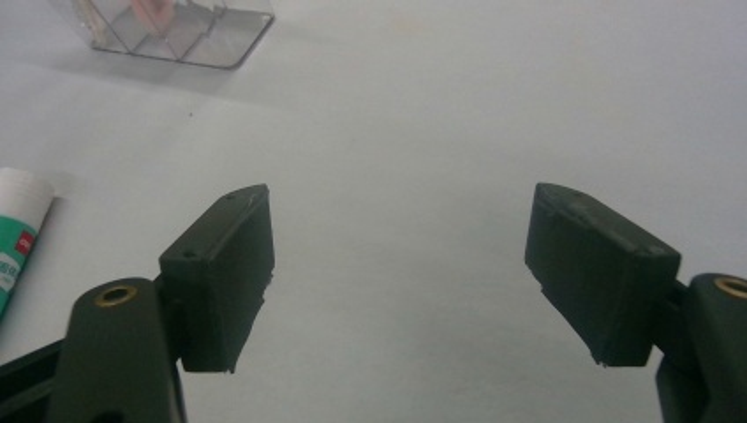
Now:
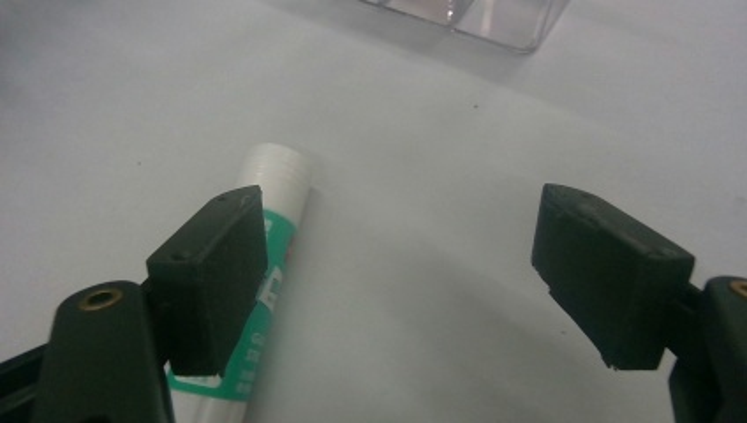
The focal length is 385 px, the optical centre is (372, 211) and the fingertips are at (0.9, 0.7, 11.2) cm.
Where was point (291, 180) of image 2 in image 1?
[26, 194]
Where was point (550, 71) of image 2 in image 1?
[249, 79]
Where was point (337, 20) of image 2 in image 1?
[101, 70]
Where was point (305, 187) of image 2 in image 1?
[44, 198]
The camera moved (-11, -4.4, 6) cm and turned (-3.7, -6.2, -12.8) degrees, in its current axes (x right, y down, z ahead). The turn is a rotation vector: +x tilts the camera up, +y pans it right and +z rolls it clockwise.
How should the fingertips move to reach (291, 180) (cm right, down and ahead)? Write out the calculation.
In image 1: (26, 194)
Lens distortion: small
Corrected for the turn = (26, 194) rotated by (3.7, 6.2, 12.8) degrees = (105, 105)
Shift in x = 105 − 291 = -186 px
Pixels from centre = 105 − 372 = -267 px
Depth = (focal length × move right − pixels from centre × move ahead) ÷ shift = (385 × (-11) − (-267) × 6) ÷ (-186) = (-4235 − (-1602)) ÷ (-186) = -2633 ÷ (-186) = 14.2 cm
Right of the camera = (x − centre x) × depth ÷ focal length = (291 − 372) × 14.2 ÷ 385 = -3.0 cm
Down from the camera = (y − centre y) × depth ÷ focal length = (180 − 211) × 14.2 ÷ 385 = -1.1 cm
From the fingertips = (right, down, depth) − fingertips = (-3.0, -1.1, 14.2) − (0.9, 0.7, 11.2) = (-3.9, -1.8, 3.0) cm
Would the fingertips close on that exact spot? no
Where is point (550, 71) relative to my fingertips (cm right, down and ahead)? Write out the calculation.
In image 1: (249, 79)
Lens distortion: small
Corrected for the turn = (249, 79) rotated by (3.7, 6.2, 12.8) degrees = (325, 35)
Shift in x = 325 − 550 = -225 px
Pixels from centre = 325 − 372 = -47 px
Depth = (focal length × move right − pixels from centre × move ahead) ÷ shift = (385 × (-11) − (-47) × 6) ÷ (-225) = (-4235 − (-282)) ÷ (-225) = -3953 ÷ (-225) = 17.6 cm
Right of the camera = (x − centre x) × depth ÷ focal length = (550 − 372) × 17.6 ÷ 385 = 8.1 cm
Down from the camera = (y − centre y) × depth ÷ focal length = (71 − 211) × 17.6 ÷ 385 = -6.4 cm
From the fingertips = (right, down, depth) − fingertips = (8.1, -6.4, 17.6) − (0.9, 0.7, 11.2) = (7.2, -7.1, 6.4) cm
Would the fingertips close on that exact spot? no
